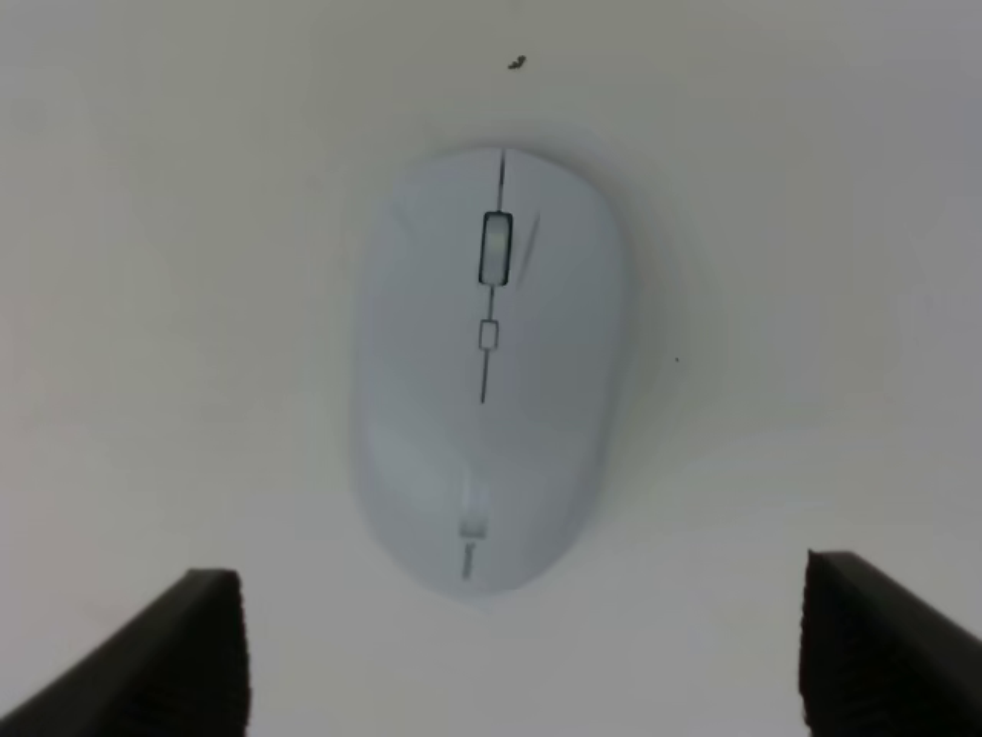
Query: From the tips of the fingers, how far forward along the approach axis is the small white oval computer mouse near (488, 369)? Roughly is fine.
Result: 4 inches
